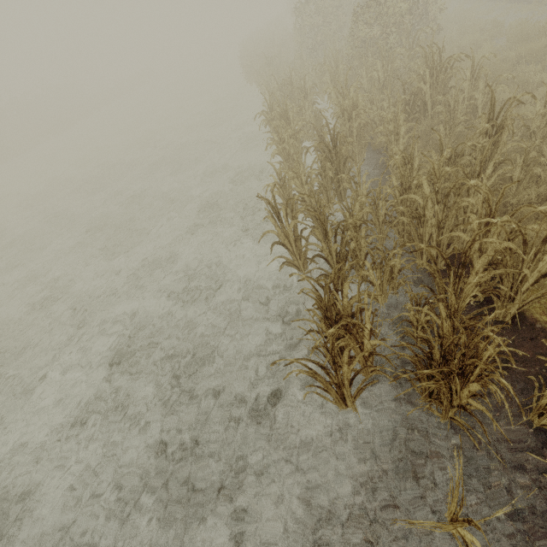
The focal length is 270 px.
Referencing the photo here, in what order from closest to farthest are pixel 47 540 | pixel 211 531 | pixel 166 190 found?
pixel 211 531 < pixel 47 540 < pixel 166 190

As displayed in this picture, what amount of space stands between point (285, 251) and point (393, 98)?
6.04 m

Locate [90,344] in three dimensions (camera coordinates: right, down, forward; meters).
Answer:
(-4.06, 1.56, 6.06)

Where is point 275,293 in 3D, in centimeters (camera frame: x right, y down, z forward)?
(4, 40, 541)

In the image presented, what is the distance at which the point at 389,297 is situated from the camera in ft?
14.8

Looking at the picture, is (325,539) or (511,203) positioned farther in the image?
(511,203)

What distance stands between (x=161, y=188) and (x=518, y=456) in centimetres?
1234

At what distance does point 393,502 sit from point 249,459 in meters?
1.73

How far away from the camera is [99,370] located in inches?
214

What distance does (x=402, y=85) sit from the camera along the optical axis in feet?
21.2

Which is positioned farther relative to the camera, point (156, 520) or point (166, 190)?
point (166, 190)

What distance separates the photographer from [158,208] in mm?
10039

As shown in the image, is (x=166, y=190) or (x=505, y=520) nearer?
(x=505, y=520)

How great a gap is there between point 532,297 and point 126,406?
20.1ft

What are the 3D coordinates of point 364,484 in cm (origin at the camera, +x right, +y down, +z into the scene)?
(101, 234, 304)

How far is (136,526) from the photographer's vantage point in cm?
346

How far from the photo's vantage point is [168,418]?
14.1ft

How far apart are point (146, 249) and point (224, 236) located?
2.61 m

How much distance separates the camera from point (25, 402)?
5477mm

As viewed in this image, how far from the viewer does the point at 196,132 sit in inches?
629

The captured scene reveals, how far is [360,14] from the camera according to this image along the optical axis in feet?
34.3

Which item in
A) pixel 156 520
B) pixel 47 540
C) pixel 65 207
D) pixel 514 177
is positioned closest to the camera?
pixel 156 520
